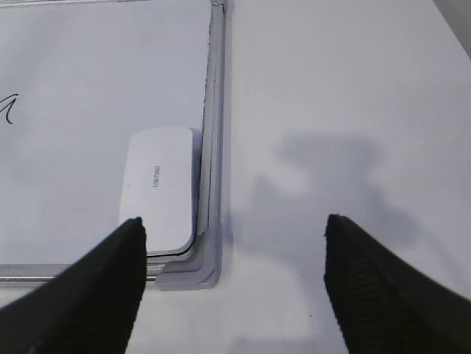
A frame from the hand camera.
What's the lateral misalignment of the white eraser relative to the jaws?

Left by 64 mm.

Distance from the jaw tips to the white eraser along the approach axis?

182 mm.

